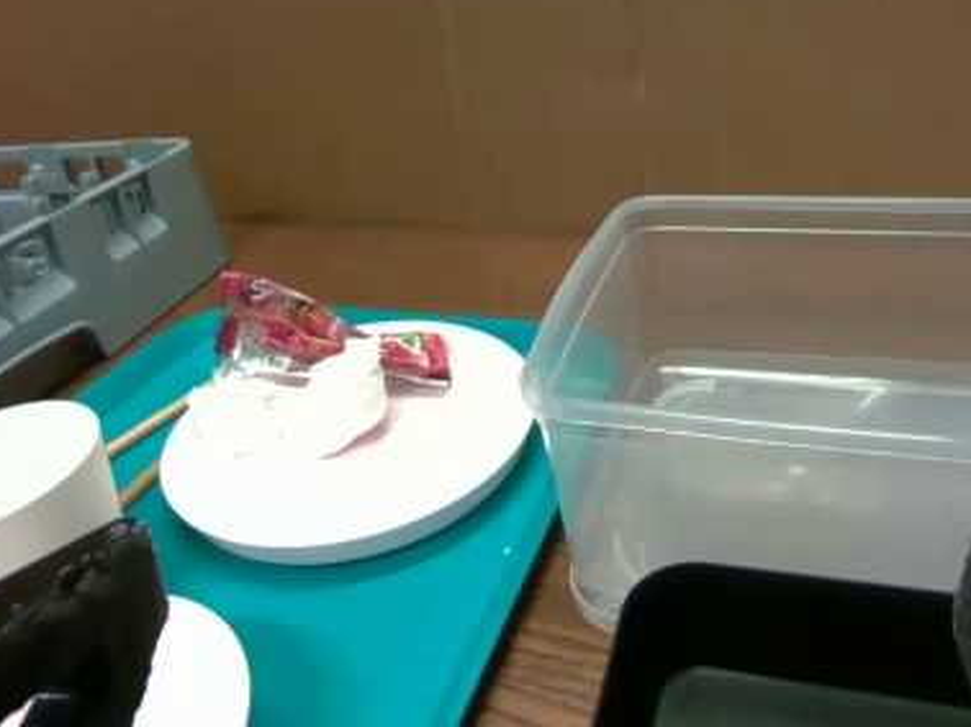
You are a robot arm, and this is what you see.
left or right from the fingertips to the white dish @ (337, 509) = left
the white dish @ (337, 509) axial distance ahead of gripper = 22.8 centimeters
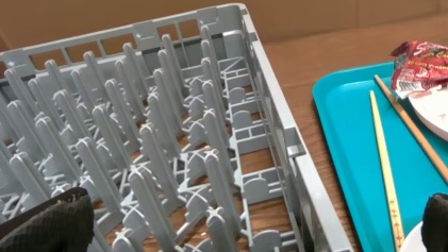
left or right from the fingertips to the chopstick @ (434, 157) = right
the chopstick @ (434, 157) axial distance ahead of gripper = 18.2 centimeters
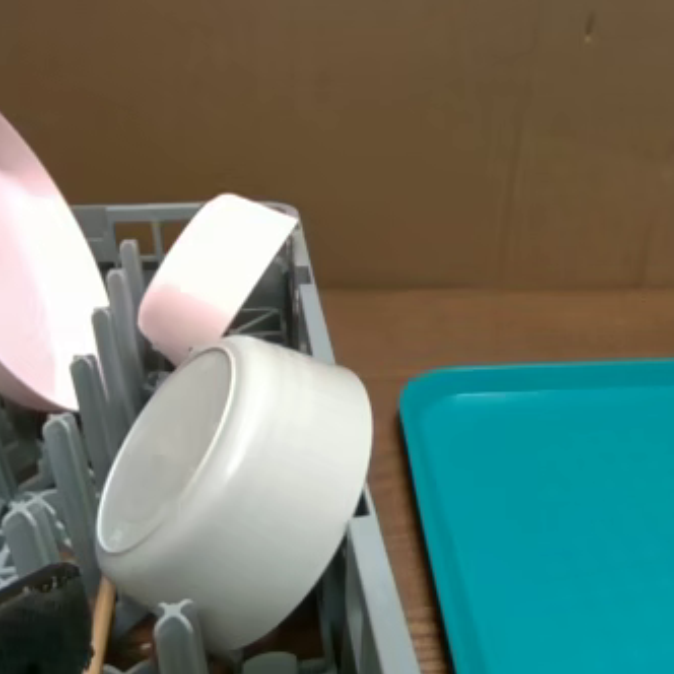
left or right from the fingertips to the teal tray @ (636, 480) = right
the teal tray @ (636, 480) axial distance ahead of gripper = 24.7 centimeters
